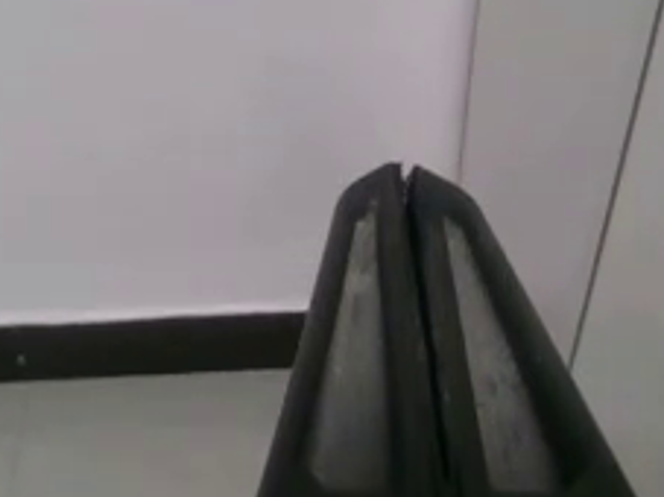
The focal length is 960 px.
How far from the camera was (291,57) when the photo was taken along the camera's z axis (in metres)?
0.607

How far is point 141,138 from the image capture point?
2.077ft

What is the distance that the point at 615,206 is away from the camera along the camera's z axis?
0.413 m

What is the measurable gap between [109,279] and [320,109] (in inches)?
8.11

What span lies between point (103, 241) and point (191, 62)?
156 millimetres

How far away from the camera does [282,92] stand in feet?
2.045

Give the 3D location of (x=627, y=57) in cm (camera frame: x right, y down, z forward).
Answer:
(11.5, -7.5, 37.1)

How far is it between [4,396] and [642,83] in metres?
0.562

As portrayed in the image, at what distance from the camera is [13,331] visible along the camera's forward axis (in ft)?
2.332

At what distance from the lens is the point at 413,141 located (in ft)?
2.159

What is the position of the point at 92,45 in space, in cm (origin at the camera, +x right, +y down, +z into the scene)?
(-15.0, -12.7, 58.9)

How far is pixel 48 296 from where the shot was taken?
704 millimetres

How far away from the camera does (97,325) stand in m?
0.719

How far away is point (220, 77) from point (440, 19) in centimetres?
14.5

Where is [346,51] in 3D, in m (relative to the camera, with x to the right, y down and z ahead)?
(0.008, -0.127, 0.610)

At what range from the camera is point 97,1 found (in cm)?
57.3
